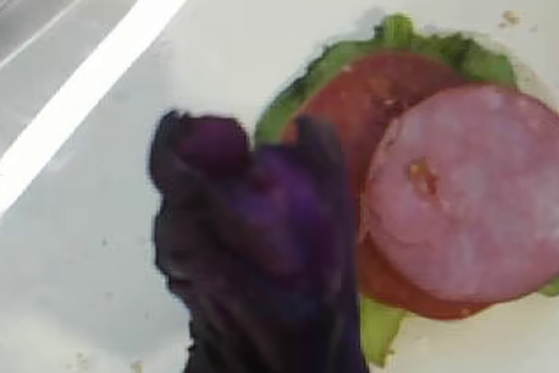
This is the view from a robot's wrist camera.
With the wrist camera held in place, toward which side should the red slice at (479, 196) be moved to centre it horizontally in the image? left
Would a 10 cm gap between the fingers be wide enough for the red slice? Yes
